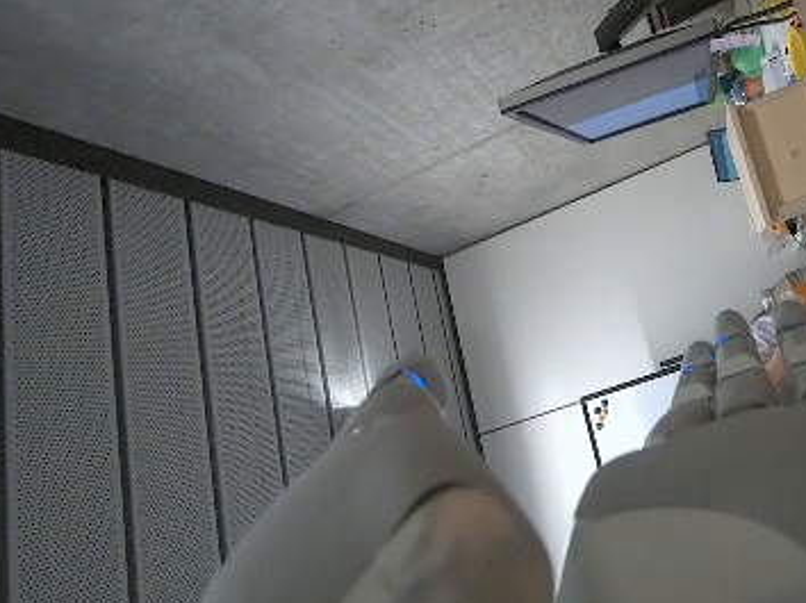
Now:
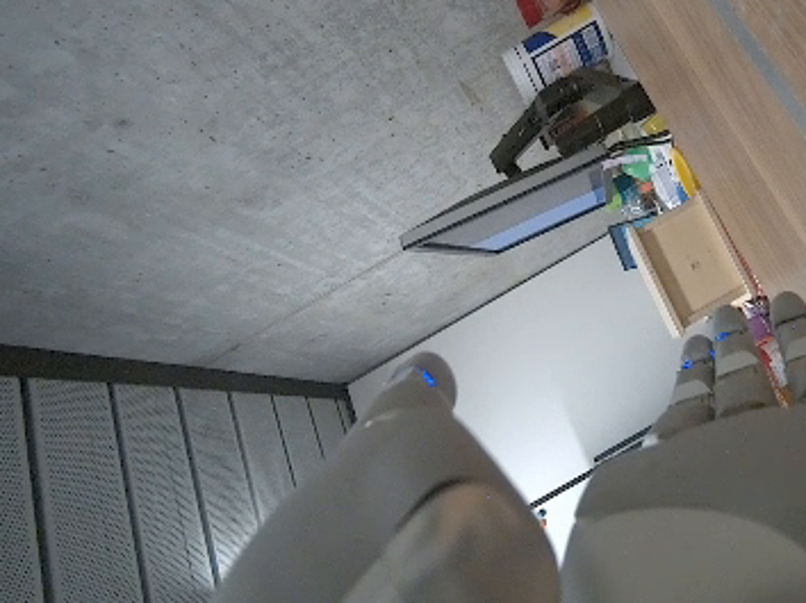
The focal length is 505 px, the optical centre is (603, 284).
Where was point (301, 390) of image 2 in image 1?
[404, 255]
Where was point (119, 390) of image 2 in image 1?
[259, 226]
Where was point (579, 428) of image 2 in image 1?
[649, 334]
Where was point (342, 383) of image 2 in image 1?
[439, 256]
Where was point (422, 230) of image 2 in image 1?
[519, 96]
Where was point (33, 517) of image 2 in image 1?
[193, 315]
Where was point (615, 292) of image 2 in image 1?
[704, 205]
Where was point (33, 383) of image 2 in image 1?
[193, 207]
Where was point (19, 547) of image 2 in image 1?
[184, 336]
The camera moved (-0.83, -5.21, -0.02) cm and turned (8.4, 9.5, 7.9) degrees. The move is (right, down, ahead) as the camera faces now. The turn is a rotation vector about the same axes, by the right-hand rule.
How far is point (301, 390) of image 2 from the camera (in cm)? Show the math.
Match in image 1: (404, 255)
Lens distortion: small, but non-square pixels can throw off triangulation
Depth ≈ 221.9 cm
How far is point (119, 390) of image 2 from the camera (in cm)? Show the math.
Match in image 1: (259, 226)
Lens distortion: small, but non-square pixels can throw off triangulation
Depth ≈ 149.4 cm
